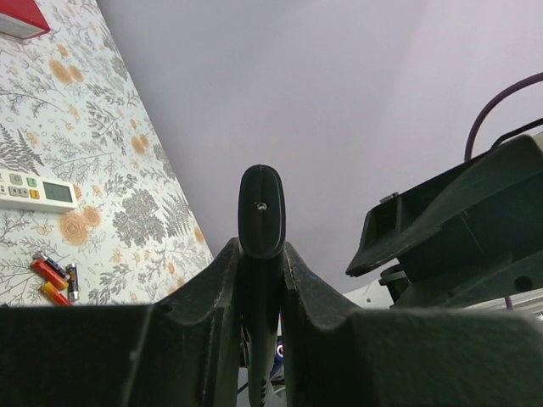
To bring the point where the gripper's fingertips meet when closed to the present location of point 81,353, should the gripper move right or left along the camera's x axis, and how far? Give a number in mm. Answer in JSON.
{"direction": "left", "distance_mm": 16}

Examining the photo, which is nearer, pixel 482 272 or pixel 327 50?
pixel 482 272

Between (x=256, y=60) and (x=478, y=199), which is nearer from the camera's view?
(x=478, y=199)

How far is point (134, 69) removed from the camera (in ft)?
2.59

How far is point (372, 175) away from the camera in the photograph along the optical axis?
762 millimetres

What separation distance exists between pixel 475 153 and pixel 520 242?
0.63 m

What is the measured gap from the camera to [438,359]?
3.0 centimetres

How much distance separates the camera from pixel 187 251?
0.68 meters

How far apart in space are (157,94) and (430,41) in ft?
2.04

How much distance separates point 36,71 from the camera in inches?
18.10

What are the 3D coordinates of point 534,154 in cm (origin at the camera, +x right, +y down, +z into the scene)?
(14.2, -2.7, 17.4)

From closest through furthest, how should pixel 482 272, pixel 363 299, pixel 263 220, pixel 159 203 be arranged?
pixel 263 220 → pixel 482 272 → pixel 363 299 → pixel 159 203

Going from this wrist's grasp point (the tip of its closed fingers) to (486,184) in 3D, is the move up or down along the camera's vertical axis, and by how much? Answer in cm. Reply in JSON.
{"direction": "up", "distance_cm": 3.0}

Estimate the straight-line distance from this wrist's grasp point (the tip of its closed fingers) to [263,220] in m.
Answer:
0.05

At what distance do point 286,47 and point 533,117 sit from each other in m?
0.55

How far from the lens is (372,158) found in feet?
2.48

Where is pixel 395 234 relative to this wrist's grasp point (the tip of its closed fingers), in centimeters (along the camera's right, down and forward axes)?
(7.5, -0.2, 3.7)

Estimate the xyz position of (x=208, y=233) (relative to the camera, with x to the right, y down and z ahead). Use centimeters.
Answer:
(-14.2, 6.8, 83.9)

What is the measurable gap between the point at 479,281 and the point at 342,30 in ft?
2.27

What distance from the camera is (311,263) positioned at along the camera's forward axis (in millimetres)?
819

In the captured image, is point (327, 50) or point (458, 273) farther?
point (327, 50)

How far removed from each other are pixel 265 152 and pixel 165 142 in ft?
0.82

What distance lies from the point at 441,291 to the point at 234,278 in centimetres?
13.6

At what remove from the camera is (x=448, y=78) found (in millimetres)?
701

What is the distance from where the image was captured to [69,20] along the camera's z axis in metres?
0.59

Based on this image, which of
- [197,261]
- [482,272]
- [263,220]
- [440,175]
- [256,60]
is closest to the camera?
[263,220]

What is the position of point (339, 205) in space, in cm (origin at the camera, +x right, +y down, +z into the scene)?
(17.6, -0.2, 78.5)
